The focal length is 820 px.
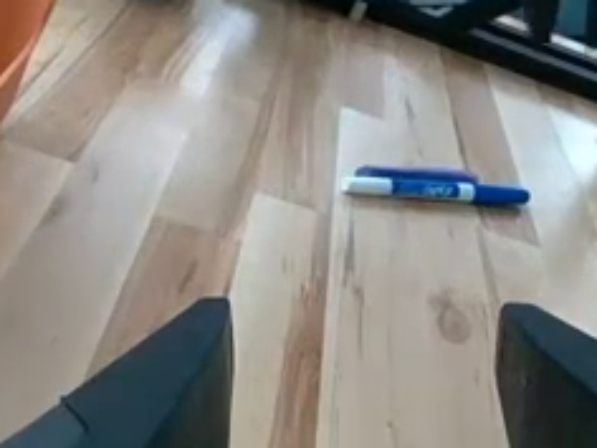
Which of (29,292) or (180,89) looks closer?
(29,292)

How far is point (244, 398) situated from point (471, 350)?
0.414 feet

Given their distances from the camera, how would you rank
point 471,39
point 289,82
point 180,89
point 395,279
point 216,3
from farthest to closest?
point 471,39, point 216,3, point 289,82, point 180,89, point 395,279

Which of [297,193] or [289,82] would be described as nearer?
[297,193]

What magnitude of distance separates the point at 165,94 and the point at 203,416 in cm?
42.6

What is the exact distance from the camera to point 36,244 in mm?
345

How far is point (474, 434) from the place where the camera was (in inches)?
13.49

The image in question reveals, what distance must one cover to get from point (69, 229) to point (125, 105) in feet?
0.408

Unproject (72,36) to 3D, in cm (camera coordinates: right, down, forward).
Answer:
(-14.1, -11.7, 51.0)

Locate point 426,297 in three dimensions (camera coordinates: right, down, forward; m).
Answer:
(0.064, 0.037, 0.412)

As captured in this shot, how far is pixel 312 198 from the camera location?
449 mm

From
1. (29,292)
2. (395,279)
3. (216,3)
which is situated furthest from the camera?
(216,3)

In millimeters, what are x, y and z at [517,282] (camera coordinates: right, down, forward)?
(121, 32, 453)

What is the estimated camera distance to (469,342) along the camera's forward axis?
394 mm

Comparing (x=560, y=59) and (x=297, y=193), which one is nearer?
(x=297, y=193)

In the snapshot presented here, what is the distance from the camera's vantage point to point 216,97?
51.1 cm

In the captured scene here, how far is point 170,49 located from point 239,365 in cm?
28.1

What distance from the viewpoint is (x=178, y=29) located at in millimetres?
575

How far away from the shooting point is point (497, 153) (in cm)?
58.8

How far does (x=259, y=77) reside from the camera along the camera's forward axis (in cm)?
55.6

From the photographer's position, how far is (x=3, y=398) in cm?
27.8

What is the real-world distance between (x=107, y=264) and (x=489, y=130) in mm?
361

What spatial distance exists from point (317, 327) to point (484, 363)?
8.4 centimetres
